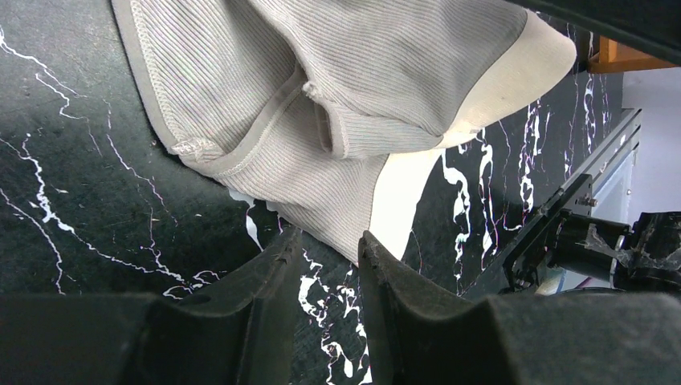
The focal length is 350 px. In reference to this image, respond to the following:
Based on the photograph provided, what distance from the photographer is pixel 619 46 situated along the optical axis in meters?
0.349

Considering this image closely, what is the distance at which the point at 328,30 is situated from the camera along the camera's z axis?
14.5 cm

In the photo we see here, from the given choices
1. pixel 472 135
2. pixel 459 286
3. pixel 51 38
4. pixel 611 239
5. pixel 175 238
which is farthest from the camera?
pixel 611 239

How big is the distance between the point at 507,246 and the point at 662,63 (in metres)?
0.220

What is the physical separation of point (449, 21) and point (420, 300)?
0.445ft

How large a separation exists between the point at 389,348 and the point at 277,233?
107mm

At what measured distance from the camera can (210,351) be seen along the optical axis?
5.1 centimetres

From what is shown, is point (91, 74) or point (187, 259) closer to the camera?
point (91, 74)

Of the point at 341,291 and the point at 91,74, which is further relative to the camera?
the point at 341,291

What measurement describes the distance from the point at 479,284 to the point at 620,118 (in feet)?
1.201

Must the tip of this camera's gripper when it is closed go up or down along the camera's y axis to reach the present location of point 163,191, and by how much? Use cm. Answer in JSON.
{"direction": "up", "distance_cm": 1.9}

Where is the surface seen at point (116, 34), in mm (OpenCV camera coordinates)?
(-74, -55, 117)

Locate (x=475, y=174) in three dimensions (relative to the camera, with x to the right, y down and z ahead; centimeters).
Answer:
(11.1, -1.7, 27.2)

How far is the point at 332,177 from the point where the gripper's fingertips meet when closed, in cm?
3.3

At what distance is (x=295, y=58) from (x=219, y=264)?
0.319 ft

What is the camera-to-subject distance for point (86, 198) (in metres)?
0.120

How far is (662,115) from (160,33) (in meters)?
0.649

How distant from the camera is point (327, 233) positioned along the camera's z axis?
7.09 inches

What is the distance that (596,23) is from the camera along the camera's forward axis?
11.7 centimetres

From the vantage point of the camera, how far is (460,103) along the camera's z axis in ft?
0.614

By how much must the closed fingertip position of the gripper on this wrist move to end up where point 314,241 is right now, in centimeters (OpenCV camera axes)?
(-0.8, 0.6, 3.6)

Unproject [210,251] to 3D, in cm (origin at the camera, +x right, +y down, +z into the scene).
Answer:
(-5.4, 2.4, 15.1)

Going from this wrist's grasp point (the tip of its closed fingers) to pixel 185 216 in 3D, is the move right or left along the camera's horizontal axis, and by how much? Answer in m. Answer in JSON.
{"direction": "left", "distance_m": 0.058}

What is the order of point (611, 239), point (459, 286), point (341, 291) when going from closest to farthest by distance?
1. point (341, 291)
2. point (459, 286)
3. point (611, 239)

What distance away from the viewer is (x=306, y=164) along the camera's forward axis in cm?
16.0

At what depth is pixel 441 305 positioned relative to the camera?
0.070 meters
